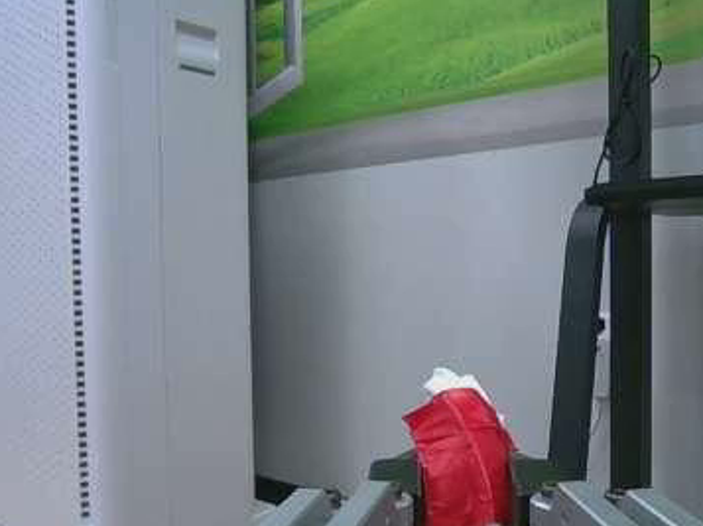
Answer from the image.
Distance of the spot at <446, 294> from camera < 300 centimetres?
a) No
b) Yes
b
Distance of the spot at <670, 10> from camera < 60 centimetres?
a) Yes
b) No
b
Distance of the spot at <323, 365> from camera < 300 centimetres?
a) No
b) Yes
b
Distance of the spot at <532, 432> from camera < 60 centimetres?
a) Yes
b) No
b
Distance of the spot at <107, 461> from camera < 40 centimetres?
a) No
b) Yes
a
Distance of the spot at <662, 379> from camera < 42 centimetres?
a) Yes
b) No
b
